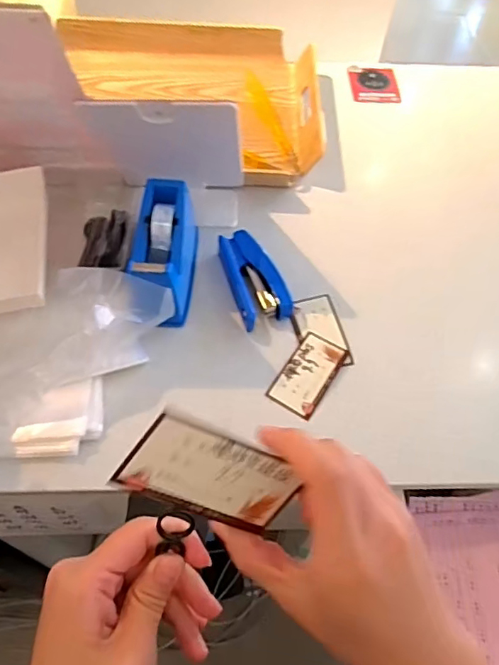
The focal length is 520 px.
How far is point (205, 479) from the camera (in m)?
0.25
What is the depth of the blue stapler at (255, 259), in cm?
56.6
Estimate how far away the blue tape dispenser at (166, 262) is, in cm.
54.5
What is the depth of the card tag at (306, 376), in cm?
52.8
